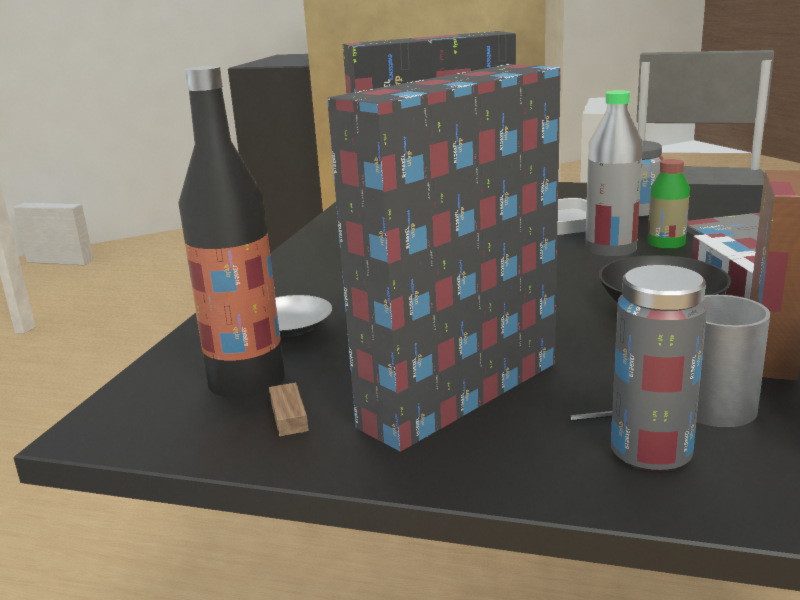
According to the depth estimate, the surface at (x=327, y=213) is 53.2 in from the camera.
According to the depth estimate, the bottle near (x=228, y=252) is 28.5 in from the camera.
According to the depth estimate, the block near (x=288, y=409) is 28.2 in from the camera.
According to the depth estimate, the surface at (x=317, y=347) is 34.3 in from the camera.
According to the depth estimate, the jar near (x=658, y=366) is 23.2 in from the camera.
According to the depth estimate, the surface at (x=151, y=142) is 155.1 in from the camera.
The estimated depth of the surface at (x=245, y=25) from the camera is 155.5 in.
